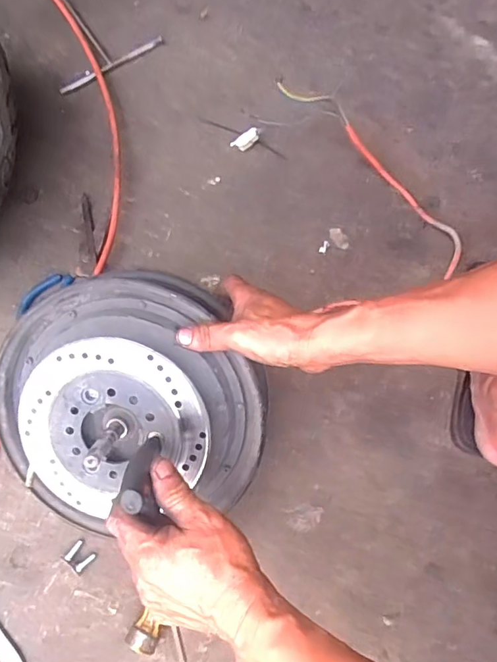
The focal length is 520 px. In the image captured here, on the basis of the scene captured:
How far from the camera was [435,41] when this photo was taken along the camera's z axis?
747 millimetres

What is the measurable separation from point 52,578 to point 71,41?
2.457ft

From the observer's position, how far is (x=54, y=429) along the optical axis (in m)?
0.454

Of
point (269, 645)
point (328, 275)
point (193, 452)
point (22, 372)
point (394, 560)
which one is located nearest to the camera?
point (269, 645)

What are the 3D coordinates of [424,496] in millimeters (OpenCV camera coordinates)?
(196, 187, 585)

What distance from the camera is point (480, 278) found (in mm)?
336

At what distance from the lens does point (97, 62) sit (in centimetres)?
76.6

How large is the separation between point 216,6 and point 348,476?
0.683 m

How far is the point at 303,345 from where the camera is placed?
1.371 ft

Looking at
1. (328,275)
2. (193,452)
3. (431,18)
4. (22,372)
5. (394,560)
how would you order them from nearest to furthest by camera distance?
1. (193,452)
2. (22,372)
3. (394,560)
4. (328,275)
5. (431,18)

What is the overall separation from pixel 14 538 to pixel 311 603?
340 mm

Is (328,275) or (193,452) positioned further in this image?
(328,275)

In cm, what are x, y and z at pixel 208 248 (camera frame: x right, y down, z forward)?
(-5.5, -10.8, 69.1)

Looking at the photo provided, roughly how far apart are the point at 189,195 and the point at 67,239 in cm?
17.6

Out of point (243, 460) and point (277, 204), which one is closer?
point (243, 460)

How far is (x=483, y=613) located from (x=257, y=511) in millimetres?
260

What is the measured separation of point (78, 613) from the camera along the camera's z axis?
1.767 ft

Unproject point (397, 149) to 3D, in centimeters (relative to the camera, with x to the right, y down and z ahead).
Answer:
(20.1, -24.4, 73.6)

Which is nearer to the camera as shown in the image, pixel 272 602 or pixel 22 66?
pixel 272 602

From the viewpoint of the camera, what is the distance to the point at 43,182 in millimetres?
719

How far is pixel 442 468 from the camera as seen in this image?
596mm

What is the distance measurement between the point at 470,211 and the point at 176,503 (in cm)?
57.2

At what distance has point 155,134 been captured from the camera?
747 mm
